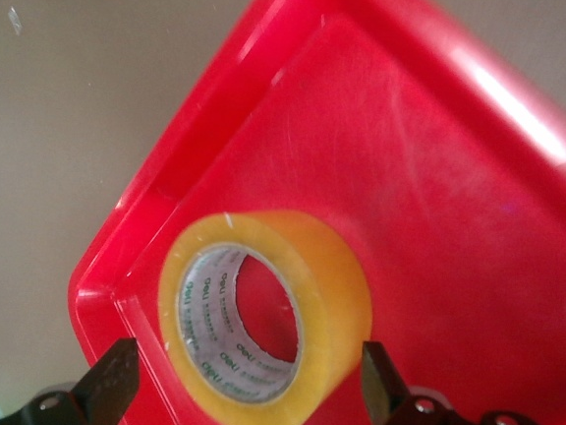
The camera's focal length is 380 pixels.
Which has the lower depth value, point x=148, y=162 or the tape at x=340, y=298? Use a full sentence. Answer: When point x=148, y=162 and the tape at x=340, y=298 are compared by distance to the camera, the closer is the tape at x=340, y=298.
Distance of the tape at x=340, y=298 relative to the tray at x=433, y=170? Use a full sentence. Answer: The straight-line distance between the tray at x=433, y=170 and the tape at x=340, y=298 is 75 mm.
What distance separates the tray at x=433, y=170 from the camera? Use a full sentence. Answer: The tray at x=433, y=170 lies at roughly 182 mm from the camera.
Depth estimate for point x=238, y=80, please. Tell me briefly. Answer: The distance between the lens and point x=238, y=80 is 216 mm.
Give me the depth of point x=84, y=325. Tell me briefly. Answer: Point x=84, y=325 has a depth from the camera of 305 mm.
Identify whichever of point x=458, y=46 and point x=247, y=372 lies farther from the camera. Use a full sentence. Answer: Of point x=458, y=46 and point x=247, y=372, the more remote from the camera is point x=247, y=372.
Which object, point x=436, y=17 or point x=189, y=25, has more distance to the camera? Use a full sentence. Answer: Of the pair point x=436, y=17 and point x=189, y=25, the one farther out is point x=189, y=25.
